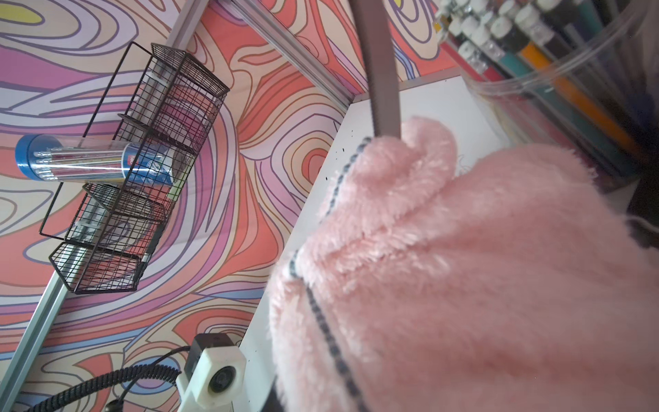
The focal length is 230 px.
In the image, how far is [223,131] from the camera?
0.541m

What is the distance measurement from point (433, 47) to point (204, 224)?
1.899 ft

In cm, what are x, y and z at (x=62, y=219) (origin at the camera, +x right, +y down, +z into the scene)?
(-47.7, 2.3, 43.1)

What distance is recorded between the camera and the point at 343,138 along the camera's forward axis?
566 millimetres

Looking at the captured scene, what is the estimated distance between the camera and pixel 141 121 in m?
0.445

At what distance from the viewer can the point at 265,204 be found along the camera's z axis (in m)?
0.621

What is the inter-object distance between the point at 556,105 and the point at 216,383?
30.2 cm

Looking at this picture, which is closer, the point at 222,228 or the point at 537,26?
the point at 537,26

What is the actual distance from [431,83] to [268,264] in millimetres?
556

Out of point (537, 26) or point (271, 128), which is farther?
point (271, 128)

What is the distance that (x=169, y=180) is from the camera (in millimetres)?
382

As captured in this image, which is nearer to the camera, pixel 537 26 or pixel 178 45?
pixel 537 26

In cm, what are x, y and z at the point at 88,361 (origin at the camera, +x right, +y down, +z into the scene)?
(-49.8, 31.4, 49.8)

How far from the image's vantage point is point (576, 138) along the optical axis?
16.3 cm

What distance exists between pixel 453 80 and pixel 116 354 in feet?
2.801

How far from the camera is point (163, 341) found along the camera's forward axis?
56.5 centimetres

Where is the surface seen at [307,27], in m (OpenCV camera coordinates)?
(-0.024, -0.358, 0.496)

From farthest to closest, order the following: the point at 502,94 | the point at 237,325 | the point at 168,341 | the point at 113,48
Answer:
the point at 237,325, the point at 168,341, the point at 113,48, the point at 502,94

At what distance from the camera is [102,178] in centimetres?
36.8

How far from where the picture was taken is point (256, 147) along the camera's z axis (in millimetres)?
582

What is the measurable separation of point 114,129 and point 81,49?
12.8 cm

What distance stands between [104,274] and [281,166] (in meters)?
0.427

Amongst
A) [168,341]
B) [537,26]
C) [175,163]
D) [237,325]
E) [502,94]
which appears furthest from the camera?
[237,325]
